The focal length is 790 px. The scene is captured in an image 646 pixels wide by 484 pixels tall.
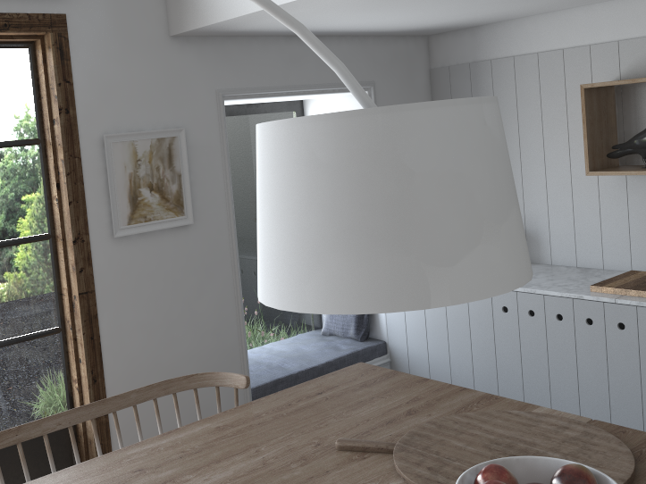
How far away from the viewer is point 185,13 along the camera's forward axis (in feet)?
11.7

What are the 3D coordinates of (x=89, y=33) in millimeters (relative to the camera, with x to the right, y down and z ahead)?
(-1046, -933, 3414)

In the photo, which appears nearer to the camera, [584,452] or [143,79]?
[584,452]

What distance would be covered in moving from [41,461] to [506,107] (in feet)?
10.2

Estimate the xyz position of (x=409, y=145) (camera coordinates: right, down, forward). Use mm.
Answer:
(121, -137, 1119)

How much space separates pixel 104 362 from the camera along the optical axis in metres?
3.57

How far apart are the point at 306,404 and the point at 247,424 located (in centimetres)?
23

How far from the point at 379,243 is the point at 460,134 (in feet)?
0.65

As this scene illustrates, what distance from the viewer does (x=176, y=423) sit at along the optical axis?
12.7 feet

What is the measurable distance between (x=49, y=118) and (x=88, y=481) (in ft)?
5.91

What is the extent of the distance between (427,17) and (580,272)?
158 cm

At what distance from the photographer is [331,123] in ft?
3.71

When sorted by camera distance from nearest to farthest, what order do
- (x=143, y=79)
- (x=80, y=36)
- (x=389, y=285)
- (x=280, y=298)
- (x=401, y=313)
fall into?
(x=389, y=285), (x=280, y=298), (x=80, y=36), (x=143, y=79), (x=401, y=313)

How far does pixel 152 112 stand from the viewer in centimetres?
366

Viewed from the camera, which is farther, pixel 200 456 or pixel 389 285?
pixel 200 456

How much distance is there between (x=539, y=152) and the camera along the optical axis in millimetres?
4524

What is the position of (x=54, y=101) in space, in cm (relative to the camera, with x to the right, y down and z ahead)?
(-118, -61, 335)

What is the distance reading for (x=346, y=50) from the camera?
14.7 feet

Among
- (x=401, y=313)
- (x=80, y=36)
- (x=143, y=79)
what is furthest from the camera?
(x=401, y=313)

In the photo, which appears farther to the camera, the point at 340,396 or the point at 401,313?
the point at 401,313

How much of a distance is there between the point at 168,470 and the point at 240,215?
106 inches

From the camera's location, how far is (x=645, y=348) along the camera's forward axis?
3.67 meters

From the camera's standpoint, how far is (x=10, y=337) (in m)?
3.41
